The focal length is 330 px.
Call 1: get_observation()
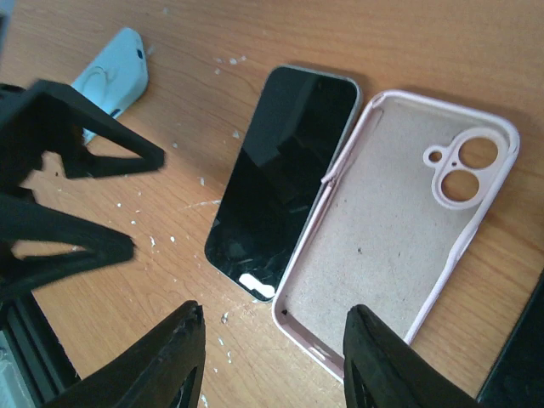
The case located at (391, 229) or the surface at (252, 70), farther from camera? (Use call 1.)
The surface at (252, 70).
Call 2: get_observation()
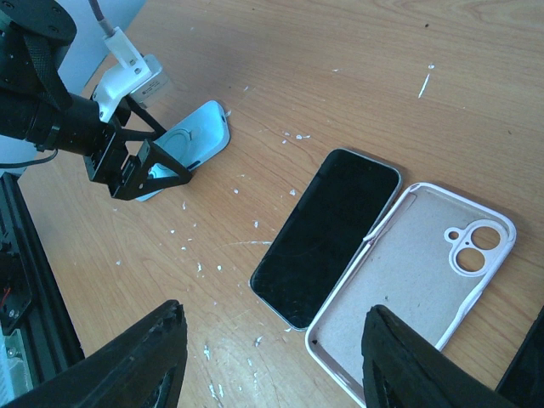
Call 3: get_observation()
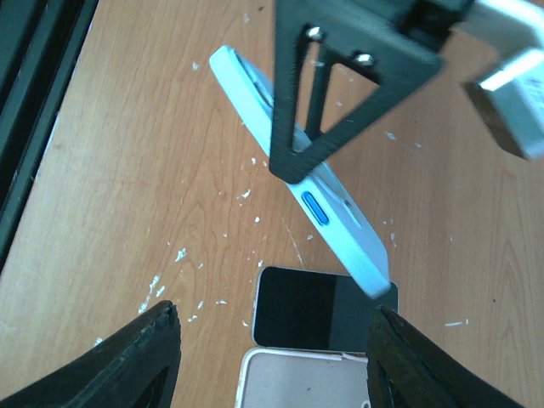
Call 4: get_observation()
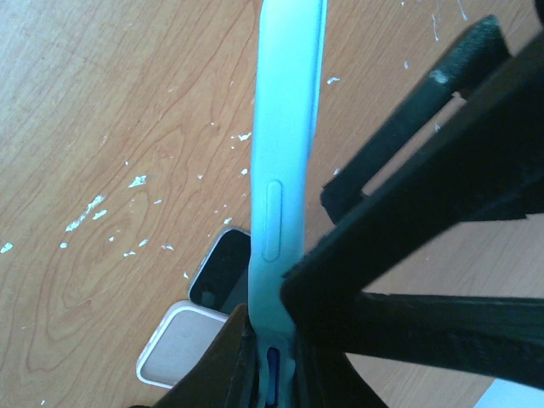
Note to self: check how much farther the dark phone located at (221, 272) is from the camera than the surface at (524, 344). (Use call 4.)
21.5 cm.
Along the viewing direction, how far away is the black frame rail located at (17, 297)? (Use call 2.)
47.1 cm.
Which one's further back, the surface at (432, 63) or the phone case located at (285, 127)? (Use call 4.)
The surface at (432, 63).
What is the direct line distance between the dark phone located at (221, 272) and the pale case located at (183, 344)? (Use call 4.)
7.4 cm.
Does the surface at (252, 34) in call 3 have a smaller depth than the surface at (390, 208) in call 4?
No.
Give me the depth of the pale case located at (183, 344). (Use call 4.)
27.8 cm.
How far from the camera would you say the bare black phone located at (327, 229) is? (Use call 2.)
27.0 cm.
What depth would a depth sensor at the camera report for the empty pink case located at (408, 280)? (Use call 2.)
23.0 cm.
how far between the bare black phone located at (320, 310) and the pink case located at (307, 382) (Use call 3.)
6.5 cm.
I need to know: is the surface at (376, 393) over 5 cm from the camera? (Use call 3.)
Yes.
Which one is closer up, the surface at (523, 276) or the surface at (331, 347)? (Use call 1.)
The surface at (523, 276).
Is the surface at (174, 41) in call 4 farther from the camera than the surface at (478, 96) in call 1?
Yes.
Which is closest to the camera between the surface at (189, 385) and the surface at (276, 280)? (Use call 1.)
The surface at (189, 385).
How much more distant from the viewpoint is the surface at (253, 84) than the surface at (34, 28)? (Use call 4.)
5.2 cm.
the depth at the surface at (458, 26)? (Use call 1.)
17.1 cm.
